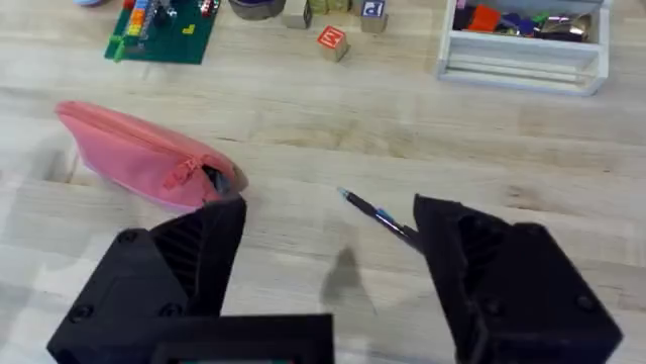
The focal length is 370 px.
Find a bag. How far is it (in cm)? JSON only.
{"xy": [163, 165], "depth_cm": 40.8}
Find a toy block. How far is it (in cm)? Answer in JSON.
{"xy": [333, 39], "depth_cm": 48.3}
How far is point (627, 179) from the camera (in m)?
0.408
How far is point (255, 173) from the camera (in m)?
0.470
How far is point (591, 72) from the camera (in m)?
0.423
